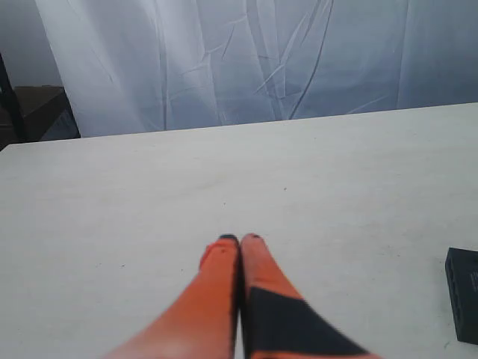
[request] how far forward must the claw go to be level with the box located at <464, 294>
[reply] about 14.4 cm
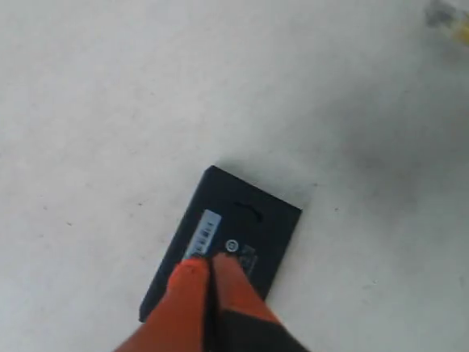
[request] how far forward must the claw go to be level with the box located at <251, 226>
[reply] about 7.1 cm
